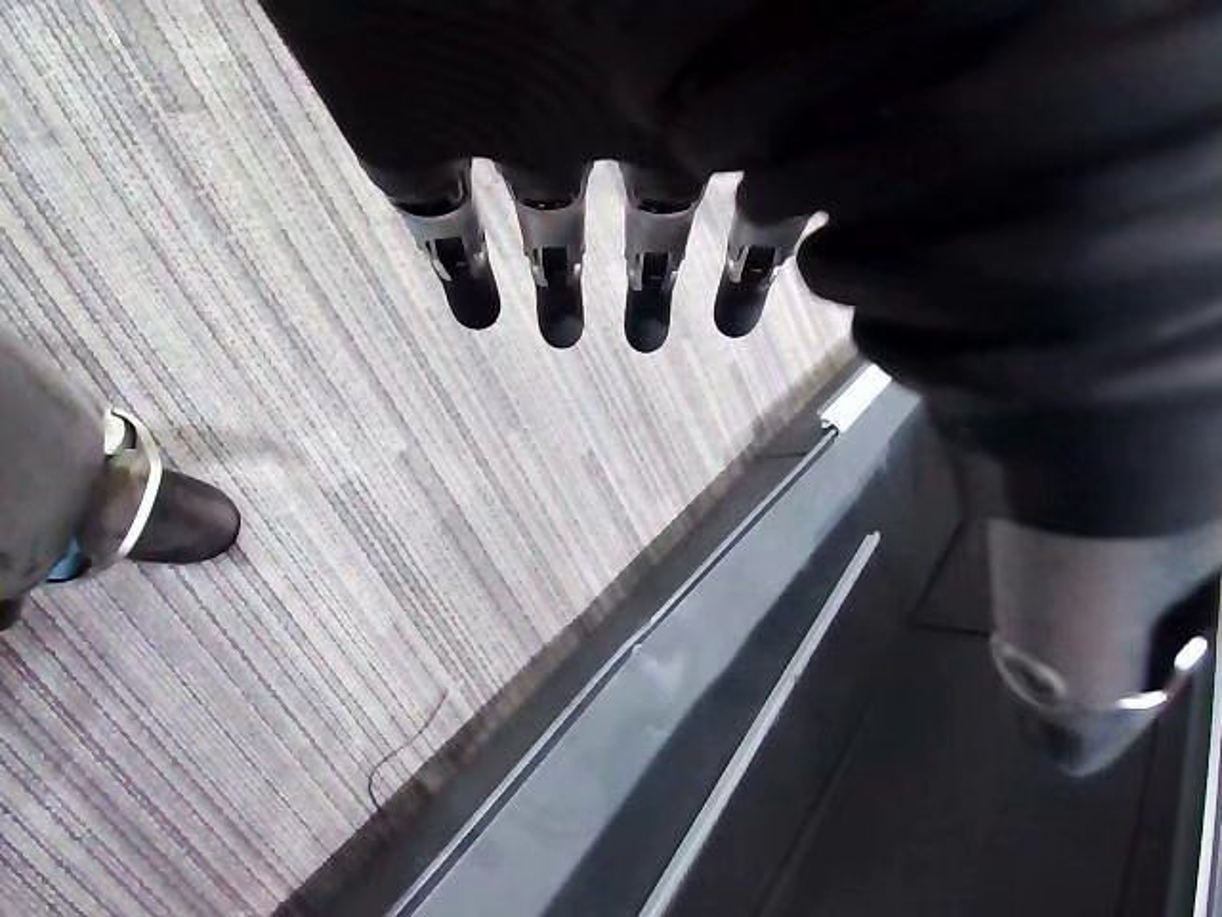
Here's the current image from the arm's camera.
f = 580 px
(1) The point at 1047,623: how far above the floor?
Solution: Its height is 0.537 m.
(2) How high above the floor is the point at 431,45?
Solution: Its height is 0.504 m.
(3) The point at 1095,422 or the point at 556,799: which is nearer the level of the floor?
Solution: It's the point at 556,799.
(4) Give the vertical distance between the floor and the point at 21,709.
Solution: Its height is 0.000 m.
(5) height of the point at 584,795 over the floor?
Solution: Its height is 0.140 m.
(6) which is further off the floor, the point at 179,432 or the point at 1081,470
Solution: The point at 1081,470 is higher.
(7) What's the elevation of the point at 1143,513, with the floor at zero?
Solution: It's 0.550 m up.
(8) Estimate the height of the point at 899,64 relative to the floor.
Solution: It's 0.543 m up.
